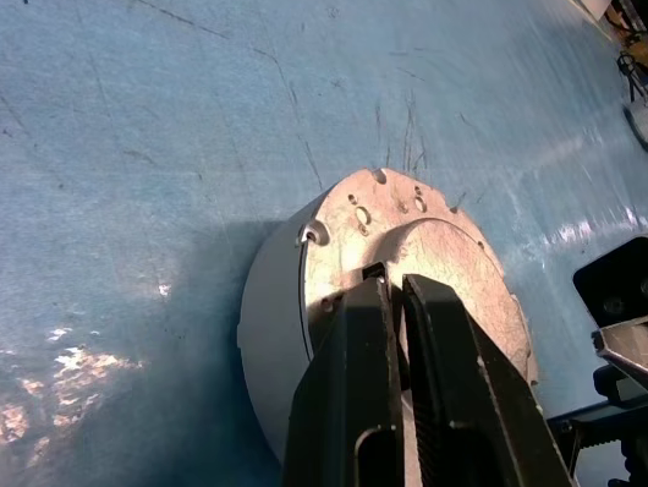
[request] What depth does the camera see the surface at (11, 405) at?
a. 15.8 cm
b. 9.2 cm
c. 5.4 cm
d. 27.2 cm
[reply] b
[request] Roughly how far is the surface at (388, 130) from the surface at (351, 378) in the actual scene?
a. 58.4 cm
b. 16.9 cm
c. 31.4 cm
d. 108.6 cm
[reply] b
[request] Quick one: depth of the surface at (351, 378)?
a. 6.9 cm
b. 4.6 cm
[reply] a
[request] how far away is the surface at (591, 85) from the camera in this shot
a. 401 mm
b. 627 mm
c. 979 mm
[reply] b
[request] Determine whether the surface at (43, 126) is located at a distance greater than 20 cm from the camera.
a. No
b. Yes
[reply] a
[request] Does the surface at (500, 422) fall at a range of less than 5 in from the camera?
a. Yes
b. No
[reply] a
